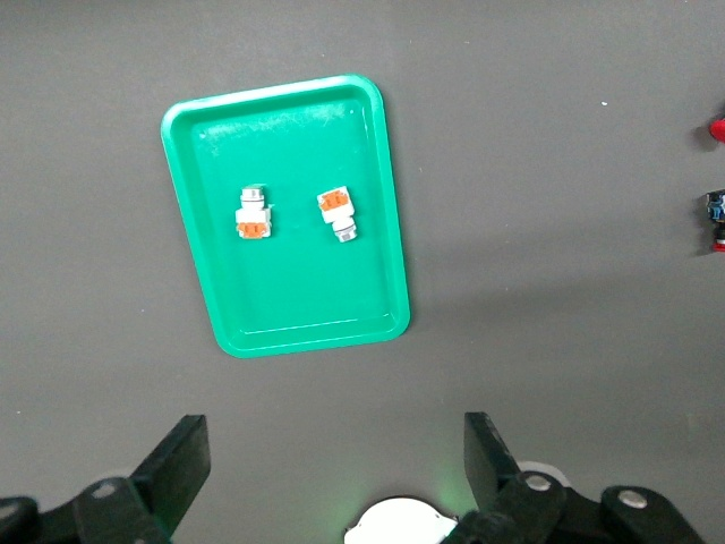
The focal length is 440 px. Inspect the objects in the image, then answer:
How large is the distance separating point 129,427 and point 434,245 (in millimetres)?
540

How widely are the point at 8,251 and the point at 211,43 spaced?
0.396m

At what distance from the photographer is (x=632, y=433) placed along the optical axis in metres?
0.654

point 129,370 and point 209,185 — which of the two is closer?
point 209,185

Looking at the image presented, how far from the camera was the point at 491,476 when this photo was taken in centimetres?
11.8

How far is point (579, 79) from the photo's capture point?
1.684 feet

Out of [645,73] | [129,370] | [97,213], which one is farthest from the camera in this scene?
[129,370]

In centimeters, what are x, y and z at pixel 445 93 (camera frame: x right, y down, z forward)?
(9.5, -21.9, 52.2)

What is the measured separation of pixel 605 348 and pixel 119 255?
684mm

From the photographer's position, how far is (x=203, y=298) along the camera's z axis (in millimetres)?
606

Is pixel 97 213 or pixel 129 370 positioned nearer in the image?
pixel 97 213

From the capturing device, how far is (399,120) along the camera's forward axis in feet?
1.746

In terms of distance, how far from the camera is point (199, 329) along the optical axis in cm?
62.0

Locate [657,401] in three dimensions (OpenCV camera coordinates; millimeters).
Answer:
(427, 183, 637)

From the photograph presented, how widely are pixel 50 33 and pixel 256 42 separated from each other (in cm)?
24.2

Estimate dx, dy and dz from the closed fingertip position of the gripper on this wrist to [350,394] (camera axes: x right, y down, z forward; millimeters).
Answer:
(-12, 111, 482)

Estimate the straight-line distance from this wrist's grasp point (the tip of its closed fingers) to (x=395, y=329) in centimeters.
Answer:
42.1

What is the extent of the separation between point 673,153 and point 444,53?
30.7cm

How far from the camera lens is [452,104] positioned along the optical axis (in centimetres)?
52.5

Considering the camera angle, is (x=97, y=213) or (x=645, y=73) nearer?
(x=645, y=73)

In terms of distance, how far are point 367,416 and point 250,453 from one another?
196mm

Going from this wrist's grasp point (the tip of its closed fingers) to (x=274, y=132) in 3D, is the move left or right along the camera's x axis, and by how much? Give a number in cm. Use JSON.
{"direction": "left", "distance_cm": 10.2}

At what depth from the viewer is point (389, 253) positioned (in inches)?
22.00

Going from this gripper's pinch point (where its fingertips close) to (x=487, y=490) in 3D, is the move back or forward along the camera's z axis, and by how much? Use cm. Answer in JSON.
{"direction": "back", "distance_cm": 4.2}

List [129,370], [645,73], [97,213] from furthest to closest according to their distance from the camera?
1. [129,370]
2. [97,213]
3. [645,73]

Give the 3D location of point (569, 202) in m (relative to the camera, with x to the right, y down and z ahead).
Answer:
(0.258, -0.095, 0.556)

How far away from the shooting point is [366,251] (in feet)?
1.906
